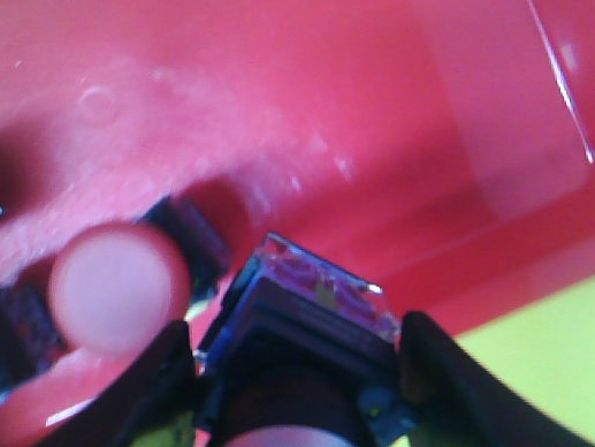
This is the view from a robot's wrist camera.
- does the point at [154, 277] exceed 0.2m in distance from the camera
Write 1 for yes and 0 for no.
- 0
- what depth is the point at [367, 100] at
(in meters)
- roughly 0.226m
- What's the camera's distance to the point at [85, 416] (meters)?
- roughly 0.081m
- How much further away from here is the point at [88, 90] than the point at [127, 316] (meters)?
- roughly 0.068m
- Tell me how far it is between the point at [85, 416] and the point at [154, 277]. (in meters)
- roughly 0.078m
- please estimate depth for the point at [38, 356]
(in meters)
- roughly 0.214m
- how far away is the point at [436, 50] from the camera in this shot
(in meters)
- roughly 0.223m
